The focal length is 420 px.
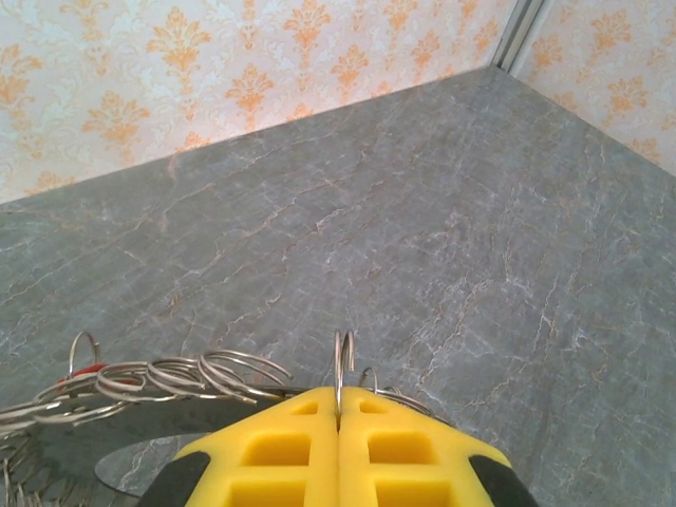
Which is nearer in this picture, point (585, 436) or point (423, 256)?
point (585, 436)

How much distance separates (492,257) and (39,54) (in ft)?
1.365

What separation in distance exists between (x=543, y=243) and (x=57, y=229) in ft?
1.477

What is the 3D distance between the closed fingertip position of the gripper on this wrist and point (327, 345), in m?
0.222

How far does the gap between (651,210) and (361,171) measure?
34.9 centimetres

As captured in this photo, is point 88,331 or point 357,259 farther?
point 357,259

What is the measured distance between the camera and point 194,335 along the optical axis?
0.989ft

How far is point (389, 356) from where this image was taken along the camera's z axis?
0.314 metres

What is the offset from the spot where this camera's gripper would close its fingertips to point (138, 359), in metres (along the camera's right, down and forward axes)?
(-0.134, 0.038, 0.190)

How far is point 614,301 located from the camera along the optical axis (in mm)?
385

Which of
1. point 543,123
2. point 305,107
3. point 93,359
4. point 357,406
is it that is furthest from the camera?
point 543,123

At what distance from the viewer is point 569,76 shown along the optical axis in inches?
26.02

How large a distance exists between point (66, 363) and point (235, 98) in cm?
30.6

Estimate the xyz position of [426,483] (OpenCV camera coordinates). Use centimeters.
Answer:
(1.3, 3.3, 5.9)

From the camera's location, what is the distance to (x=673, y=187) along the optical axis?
1.727 ft

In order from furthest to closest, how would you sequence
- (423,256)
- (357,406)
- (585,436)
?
(423,256), (585,436), (357,406)

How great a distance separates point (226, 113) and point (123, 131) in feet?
0.359

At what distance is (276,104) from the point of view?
0.488m

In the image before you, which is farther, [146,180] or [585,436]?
[146,180]

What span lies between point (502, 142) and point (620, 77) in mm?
248

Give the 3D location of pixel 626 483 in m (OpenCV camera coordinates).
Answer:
(0.200, 0.156, 0.281)

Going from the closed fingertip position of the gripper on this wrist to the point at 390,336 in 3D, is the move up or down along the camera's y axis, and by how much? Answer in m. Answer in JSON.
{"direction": "down", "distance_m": 0.029}

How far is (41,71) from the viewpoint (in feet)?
1.056

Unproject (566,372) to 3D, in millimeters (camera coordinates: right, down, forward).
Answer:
(186, 94, 329)

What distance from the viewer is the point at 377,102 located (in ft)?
1.796

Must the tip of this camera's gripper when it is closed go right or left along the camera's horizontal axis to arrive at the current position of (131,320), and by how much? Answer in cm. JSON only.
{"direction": "left", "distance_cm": 14.8}

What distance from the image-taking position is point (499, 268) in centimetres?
38.9
